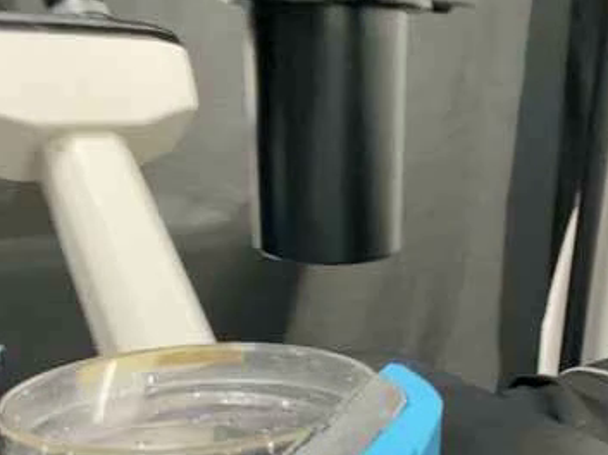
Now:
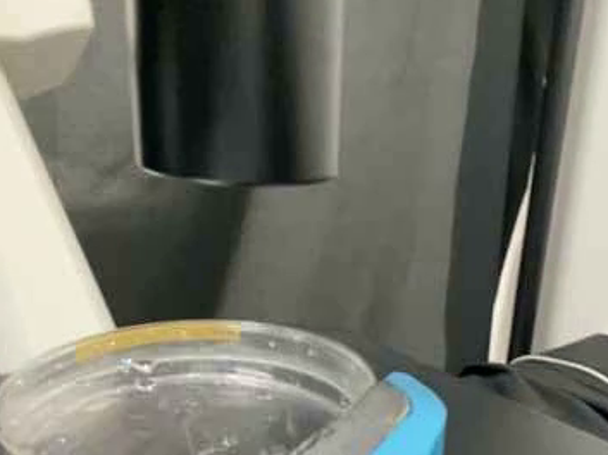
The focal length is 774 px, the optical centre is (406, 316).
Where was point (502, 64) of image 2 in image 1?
[548, 95]
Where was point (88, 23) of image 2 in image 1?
[194, 104]
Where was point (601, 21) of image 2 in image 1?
out of view
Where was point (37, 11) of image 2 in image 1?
[153, 98]
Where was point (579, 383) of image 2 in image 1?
out of view
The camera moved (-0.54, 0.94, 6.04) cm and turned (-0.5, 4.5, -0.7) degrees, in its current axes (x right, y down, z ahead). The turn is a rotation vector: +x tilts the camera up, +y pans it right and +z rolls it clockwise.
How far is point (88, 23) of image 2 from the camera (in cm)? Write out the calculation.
In image 1: (194, 104)
Lens distortion: small
With the camera's turn undone = (194, 104) rotated by (0.5, -4.5, 0.7) degrees = (129, 88)
Shift in y = 88 - 23 = 65 px
Pixels from centre = 88 - 316 = -228 px
Depth = (focal length * move down - pixels from centre * move ahead) / shift = (774 * 0.94 - (-228) * 6.04) / 65 = (727.56 - (-1377.12)) / 65 = 2104.68 / 65 = 32.4 cm
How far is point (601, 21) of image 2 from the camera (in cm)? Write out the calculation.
In image 1: out of view, so can't triangulate
Depth by eye ≈ 70.2 cm
